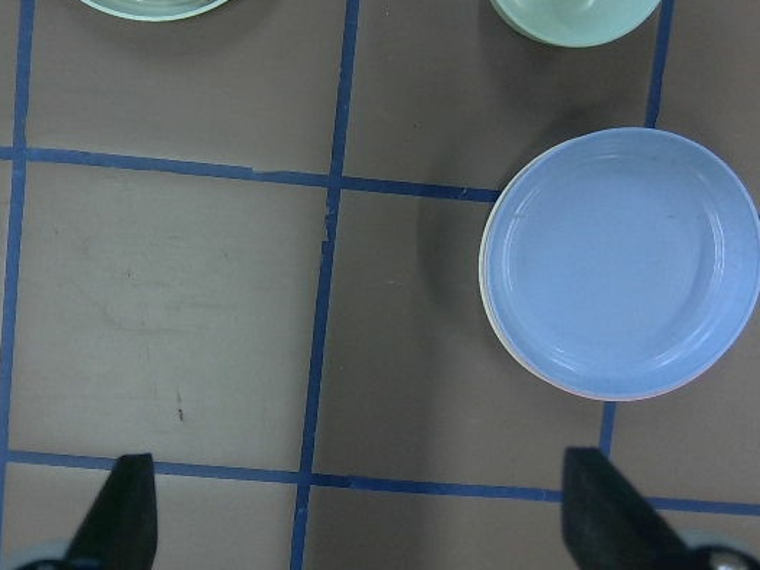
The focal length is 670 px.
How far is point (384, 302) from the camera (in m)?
0.527
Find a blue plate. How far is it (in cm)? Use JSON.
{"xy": [620, 260], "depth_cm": 52.2}
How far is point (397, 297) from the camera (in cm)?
52.7
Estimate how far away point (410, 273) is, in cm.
52.6
